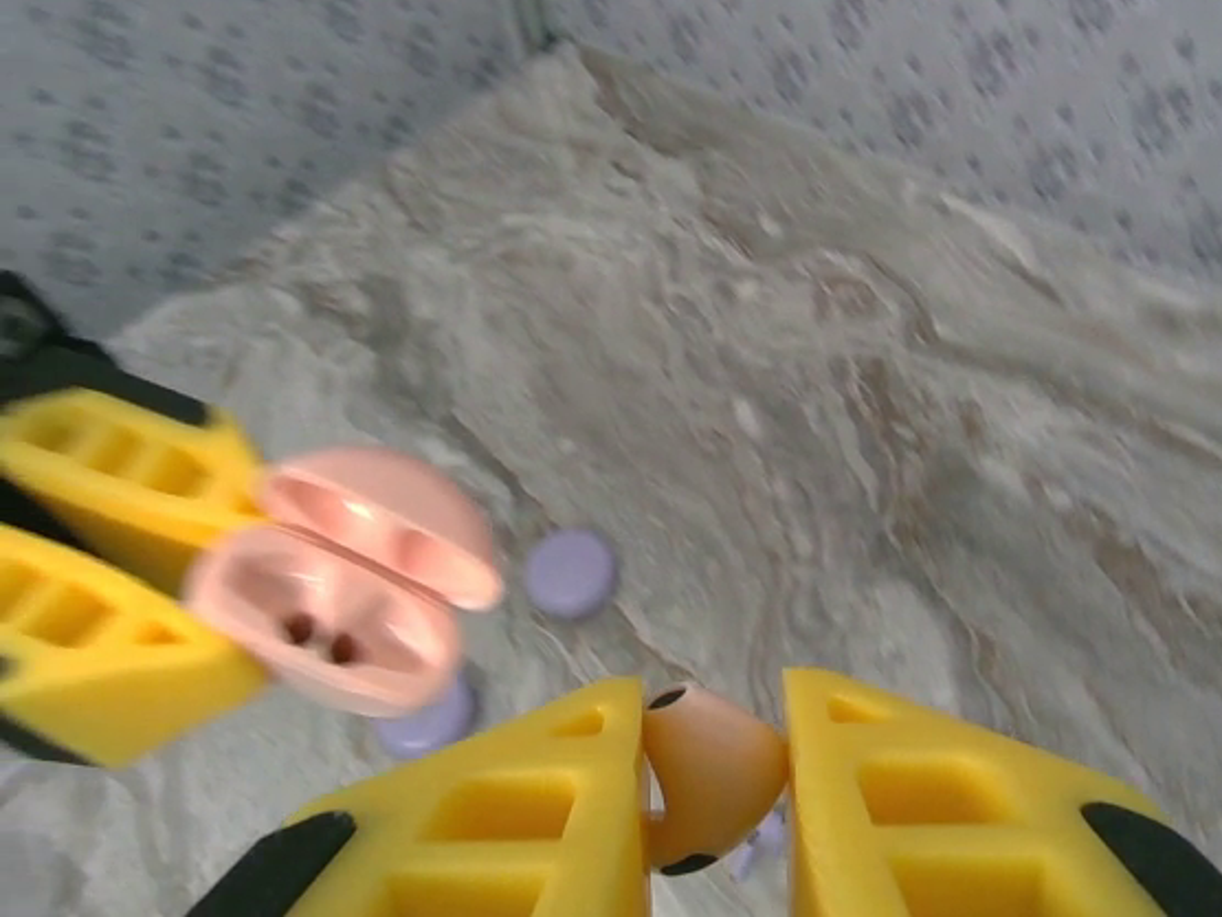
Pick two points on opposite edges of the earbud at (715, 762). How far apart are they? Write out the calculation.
Physical size ≈ 1.7 cm
Opposite edges: (712, 694), (721, 857)
Apparent size = √((721 - 712)² + (857 - 694)²) = 163 px
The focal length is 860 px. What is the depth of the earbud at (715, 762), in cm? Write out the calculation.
Depth = focal length × physical size / apparent size = 860 × 1.7 / 163 = 9.0 cm
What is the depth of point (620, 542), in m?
0.494
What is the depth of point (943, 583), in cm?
45.8
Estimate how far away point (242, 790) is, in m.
0.426
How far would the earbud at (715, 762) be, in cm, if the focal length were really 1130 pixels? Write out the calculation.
Depth = focal length × physical size / apparent size = 1130 × 1.7 / 163 = 11.8 cm
